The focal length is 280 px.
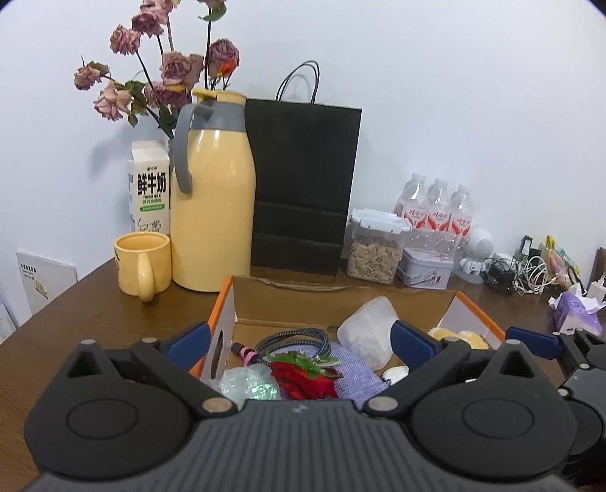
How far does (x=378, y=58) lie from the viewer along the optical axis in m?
0.519

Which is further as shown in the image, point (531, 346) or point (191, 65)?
point (191, 65)

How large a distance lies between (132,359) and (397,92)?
0.676 meters

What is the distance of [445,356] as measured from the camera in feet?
0.269

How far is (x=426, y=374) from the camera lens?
2.87 inches

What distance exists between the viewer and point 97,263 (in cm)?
71.1

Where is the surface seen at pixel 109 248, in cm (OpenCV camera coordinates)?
(-56.1, -1.3, 69.2)

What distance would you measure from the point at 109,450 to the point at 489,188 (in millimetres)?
805

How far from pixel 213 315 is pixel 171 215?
0.231 metres

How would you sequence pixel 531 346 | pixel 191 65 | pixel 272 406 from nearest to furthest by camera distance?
pixel 272 406 < pixel 531 346 < pixel 191 65

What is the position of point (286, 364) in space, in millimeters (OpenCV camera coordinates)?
(-12, 85, 204)

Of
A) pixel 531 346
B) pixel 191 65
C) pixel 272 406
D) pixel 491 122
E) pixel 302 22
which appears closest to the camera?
pixel 272 406

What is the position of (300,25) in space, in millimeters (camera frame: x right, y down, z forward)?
(-1, -525, 496)

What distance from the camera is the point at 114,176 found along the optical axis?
62.5cm

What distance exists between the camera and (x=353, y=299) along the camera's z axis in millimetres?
362

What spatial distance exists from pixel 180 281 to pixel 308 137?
1.110 feet

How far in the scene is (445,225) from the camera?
0.591 m

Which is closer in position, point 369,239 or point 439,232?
point 369,239

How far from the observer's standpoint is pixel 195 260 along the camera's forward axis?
41.3cm

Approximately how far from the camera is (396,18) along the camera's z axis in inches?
18.58

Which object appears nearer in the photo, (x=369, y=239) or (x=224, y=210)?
(x=224, y=210)

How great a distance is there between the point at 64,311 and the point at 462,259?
2.748 feet

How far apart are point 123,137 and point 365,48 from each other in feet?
2.105
